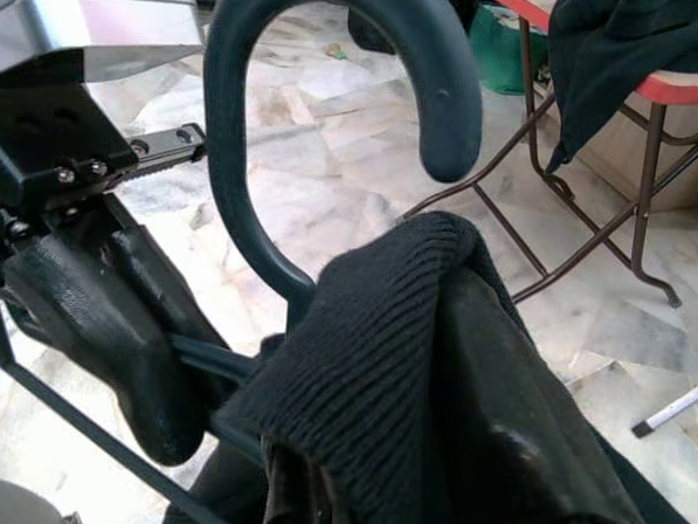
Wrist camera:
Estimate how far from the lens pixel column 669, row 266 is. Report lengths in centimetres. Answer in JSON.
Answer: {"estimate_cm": 120.9}
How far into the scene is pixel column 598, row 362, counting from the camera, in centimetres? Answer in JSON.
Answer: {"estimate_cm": 100.2}
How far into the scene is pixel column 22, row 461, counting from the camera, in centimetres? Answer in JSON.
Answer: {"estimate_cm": 80.8}
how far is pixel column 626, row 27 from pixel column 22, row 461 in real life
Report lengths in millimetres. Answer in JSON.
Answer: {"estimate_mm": 1076}
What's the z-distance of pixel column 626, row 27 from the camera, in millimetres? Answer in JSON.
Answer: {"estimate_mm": 464}
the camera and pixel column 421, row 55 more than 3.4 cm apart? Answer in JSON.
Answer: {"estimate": true}
